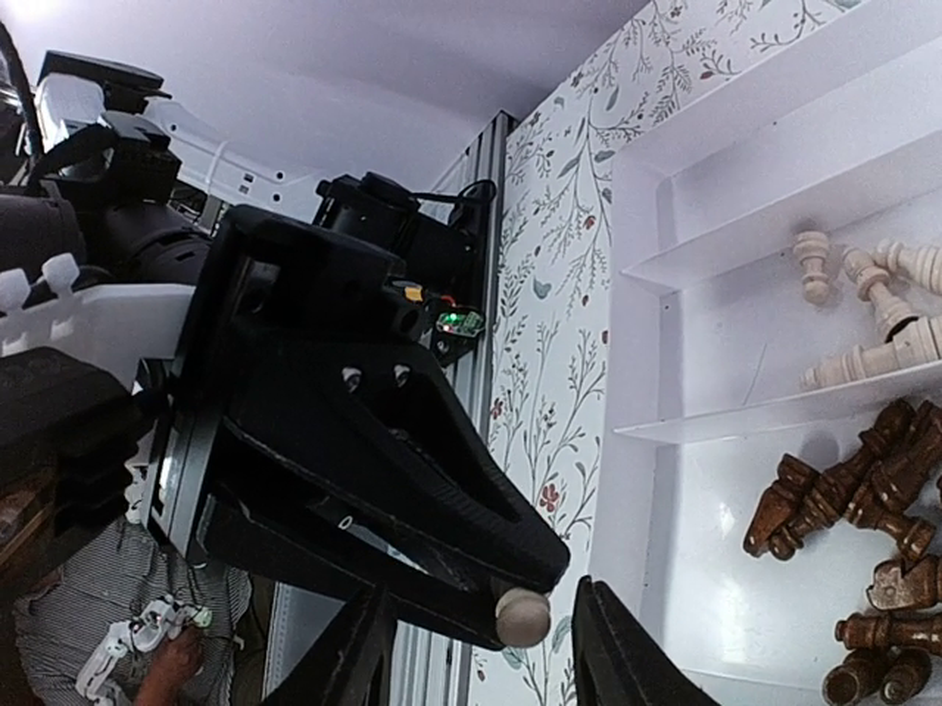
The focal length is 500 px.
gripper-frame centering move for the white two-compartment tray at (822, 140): right: 16.4 cm and up: 9.9 cm
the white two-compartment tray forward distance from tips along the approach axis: 14.5 cm
